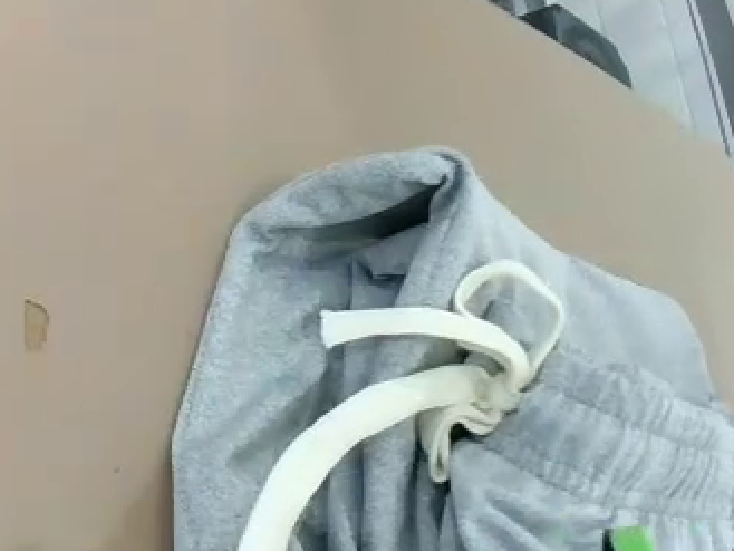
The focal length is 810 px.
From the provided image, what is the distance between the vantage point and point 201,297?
0.723 feet

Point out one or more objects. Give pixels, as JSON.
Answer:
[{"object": "pale drawstring", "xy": [322, 438]}]

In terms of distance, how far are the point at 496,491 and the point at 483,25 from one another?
0.223m

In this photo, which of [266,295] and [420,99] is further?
[420,99]

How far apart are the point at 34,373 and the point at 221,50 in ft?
0.383

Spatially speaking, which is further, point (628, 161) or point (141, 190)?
point (628, 161)

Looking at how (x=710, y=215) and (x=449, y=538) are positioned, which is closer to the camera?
(x=449, y=538)

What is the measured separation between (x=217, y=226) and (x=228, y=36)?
0.063 metres

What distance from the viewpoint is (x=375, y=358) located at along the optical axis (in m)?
0.232

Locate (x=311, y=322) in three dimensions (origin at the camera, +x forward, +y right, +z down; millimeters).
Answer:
(245, -17, 14)

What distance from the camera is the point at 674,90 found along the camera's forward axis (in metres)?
1.876

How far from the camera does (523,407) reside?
0.773 feet

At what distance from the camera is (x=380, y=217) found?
24.7 cm

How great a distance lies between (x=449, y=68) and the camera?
33.1 centimetres

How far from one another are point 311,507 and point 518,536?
59 mm

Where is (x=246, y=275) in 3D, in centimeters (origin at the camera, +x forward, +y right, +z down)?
(23.1, -3.5, 0.0)

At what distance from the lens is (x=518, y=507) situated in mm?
222

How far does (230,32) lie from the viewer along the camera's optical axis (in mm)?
245
